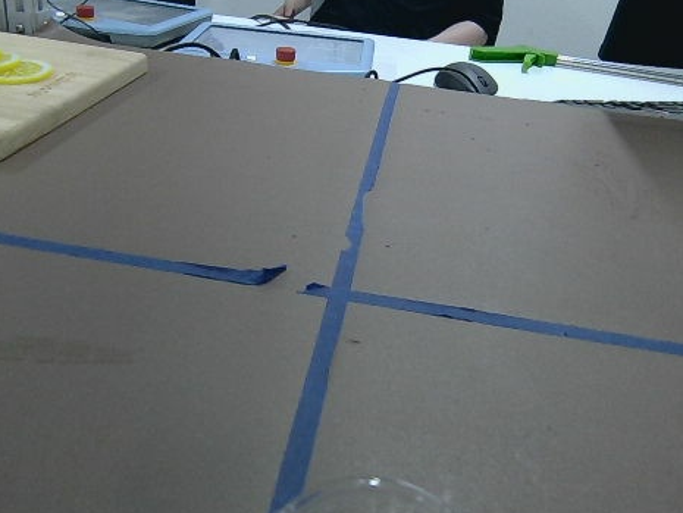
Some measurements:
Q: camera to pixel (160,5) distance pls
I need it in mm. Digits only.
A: 1225
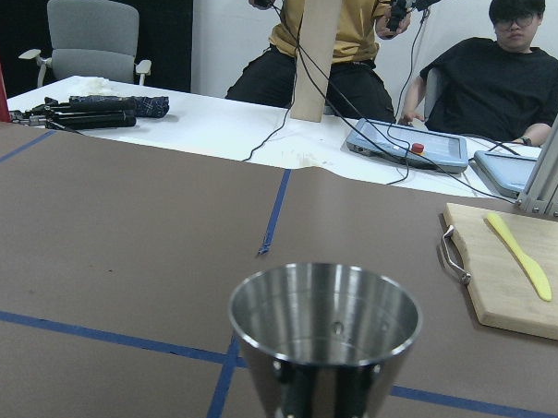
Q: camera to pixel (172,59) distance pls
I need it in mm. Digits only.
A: 2338
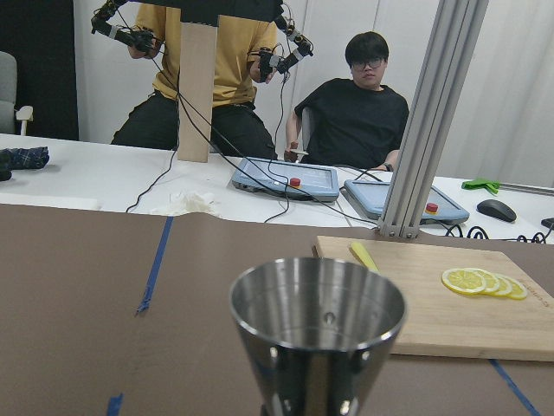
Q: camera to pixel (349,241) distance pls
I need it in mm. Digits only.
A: 641
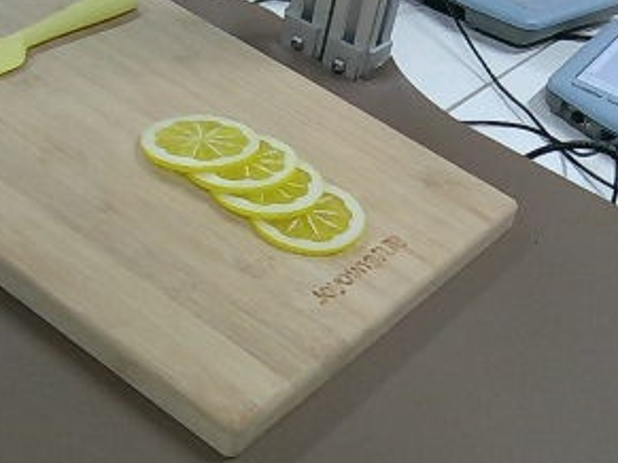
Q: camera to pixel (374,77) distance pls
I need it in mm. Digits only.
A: 625
